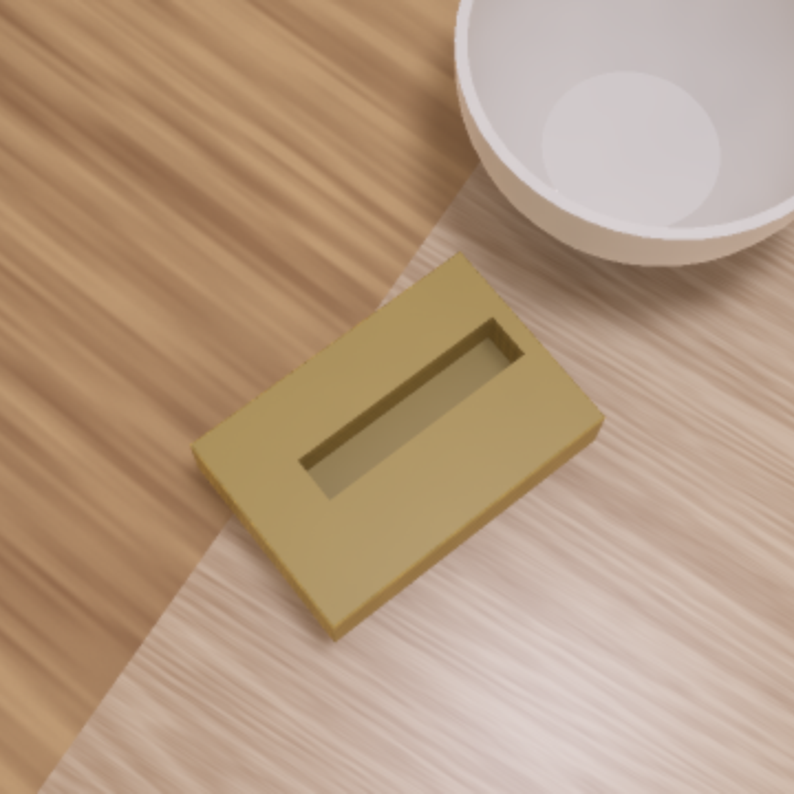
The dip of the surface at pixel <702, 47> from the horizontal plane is 50°.
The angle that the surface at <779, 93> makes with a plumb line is 33°.
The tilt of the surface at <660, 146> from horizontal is 0°.
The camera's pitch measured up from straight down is 20°.
